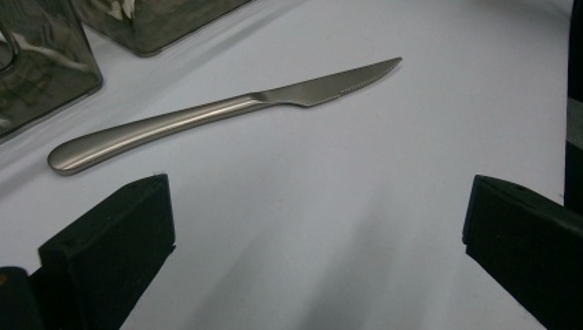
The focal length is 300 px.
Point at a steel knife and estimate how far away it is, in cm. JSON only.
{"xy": [205, 114], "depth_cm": 17.1}
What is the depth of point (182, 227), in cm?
13.2
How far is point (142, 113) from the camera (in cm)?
17.1
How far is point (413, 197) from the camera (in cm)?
15.8
